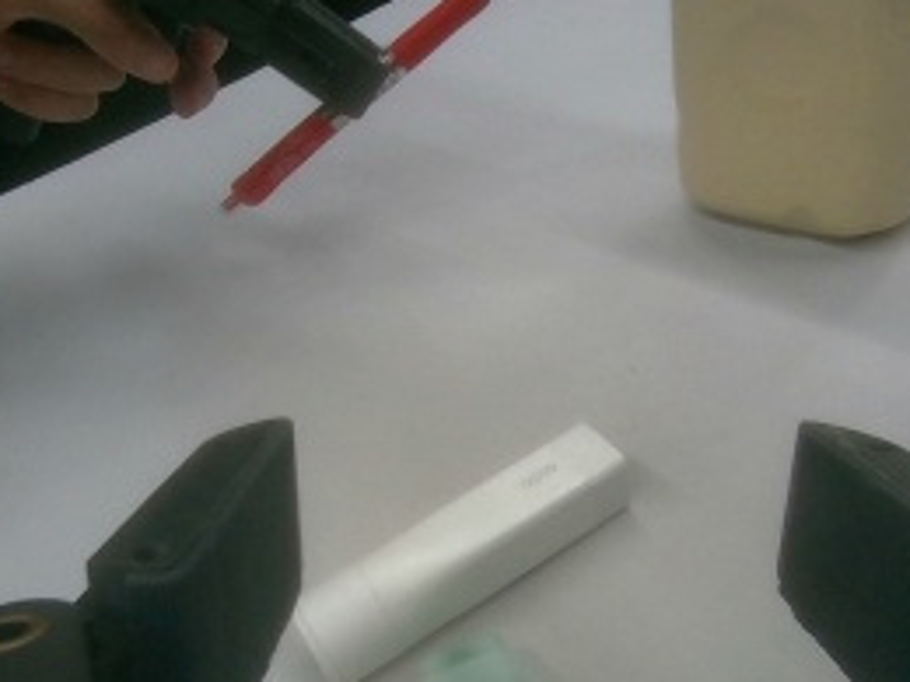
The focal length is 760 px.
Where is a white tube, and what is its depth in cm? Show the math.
Location: (467, 543)
Edge pixels: (310, 653), (617, 451)
Span in pixels = sqrt((617 - 310)^2 + (653 - 451)^2) = 367 px
Actual span: about 8.7 cm
Distance = focal length * actual span / span in pixels = 760 * 8.7 / 367 = 18.0 cm
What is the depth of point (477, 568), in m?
0.181
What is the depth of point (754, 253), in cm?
26.9
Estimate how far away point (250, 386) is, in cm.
27.7
